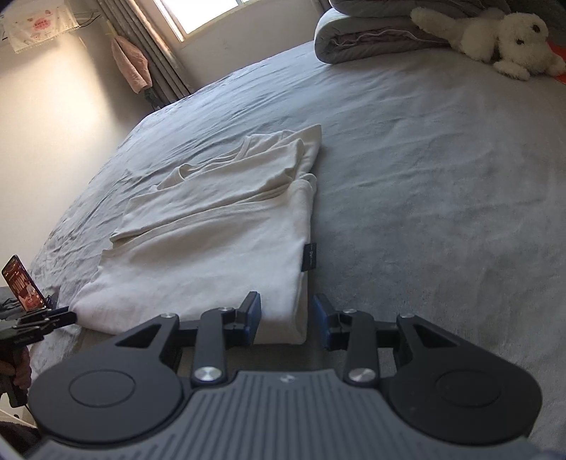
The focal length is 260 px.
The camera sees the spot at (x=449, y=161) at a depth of 21 centimeters.
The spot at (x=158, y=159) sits 64 centimeters from the camera.
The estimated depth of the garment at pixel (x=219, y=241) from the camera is 25 centimeters.
